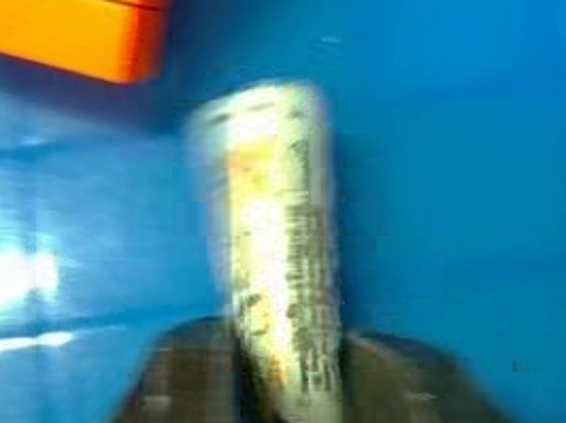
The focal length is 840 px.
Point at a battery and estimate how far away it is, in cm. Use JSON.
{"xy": [262, 141], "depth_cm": 10.9}
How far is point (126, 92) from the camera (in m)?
0.117
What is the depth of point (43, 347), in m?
0.110
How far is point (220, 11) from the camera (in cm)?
11.9
